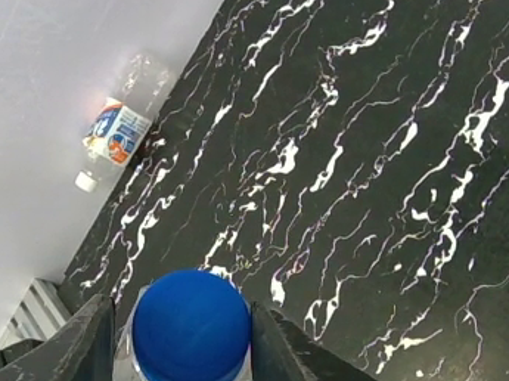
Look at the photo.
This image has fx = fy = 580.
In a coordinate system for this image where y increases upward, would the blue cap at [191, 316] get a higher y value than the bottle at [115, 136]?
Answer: no
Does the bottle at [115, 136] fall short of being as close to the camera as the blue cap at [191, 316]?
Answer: yes
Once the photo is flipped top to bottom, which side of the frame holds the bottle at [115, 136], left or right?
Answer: left
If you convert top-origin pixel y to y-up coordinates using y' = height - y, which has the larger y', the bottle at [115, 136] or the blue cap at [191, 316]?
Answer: the bottle
